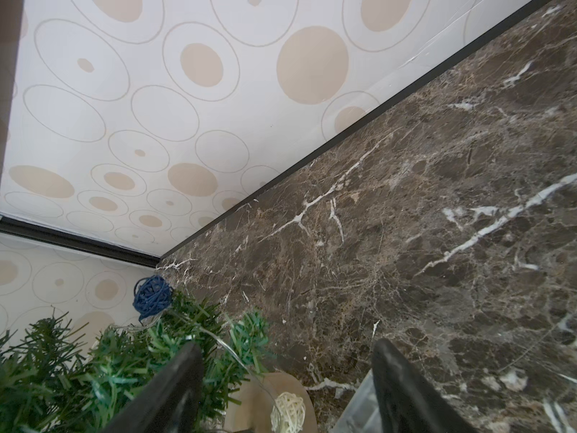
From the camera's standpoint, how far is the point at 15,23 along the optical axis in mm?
287

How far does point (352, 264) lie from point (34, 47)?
1.602 ft

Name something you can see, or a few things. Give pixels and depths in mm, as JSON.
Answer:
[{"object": "cream ball", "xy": [288, 412], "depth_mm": 195}]

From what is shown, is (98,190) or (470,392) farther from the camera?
(98,190)

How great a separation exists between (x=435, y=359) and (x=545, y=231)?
135 mm

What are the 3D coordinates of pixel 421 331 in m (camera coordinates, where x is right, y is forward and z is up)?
(0.128, 0.234, -0.103)

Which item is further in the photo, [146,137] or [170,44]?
[146,137]

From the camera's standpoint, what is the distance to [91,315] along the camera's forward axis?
680 millimetres

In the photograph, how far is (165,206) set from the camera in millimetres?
614

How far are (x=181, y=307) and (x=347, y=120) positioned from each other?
14.48 inches

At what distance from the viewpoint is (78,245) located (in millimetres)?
692

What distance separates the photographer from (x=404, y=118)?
0.329 metres

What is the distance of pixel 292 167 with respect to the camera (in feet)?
1.597

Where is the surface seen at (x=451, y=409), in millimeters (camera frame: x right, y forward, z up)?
(42, 64, -47)

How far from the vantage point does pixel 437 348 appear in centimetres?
22.1

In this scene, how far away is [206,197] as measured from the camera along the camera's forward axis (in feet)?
1.937

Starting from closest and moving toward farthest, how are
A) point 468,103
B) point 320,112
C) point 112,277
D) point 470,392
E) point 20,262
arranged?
point 470,392, point 468,103, point 320,112, point 20,262, point 112,277

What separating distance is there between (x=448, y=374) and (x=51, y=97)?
60.2 cm
